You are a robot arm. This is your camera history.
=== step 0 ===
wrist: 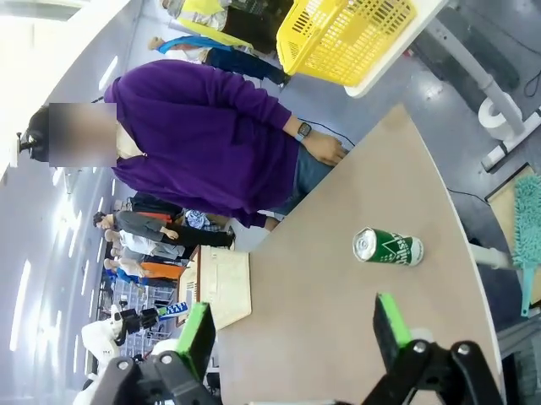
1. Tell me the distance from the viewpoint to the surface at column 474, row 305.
0.37 metres
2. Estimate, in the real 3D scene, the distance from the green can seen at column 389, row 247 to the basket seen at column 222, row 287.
0.75 metres
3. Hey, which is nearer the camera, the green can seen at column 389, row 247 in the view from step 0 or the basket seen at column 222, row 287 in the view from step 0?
the green can
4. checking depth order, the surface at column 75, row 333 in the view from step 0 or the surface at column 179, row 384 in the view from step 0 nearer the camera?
the surface at column 179, row 384 in the view from step 0
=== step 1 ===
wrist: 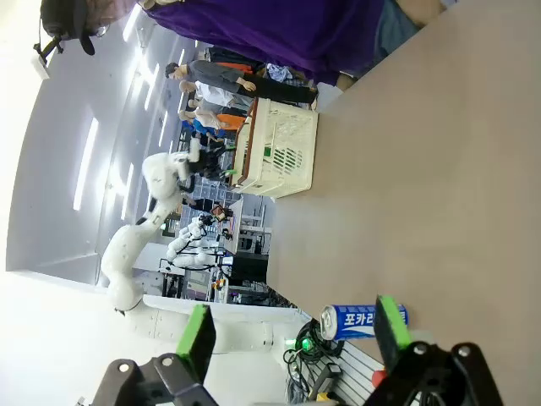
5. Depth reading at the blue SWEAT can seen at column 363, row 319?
0.39 metres
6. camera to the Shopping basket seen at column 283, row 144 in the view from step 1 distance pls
0.88 metres
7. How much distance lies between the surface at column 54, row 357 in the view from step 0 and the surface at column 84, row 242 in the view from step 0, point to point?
2.62 metres
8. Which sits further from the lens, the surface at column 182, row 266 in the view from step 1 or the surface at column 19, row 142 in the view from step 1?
the surface at column 182, row 266 in the view from step 1
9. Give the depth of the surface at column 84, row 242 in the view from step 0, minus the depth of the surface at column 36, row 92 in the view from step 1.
3.63 metres
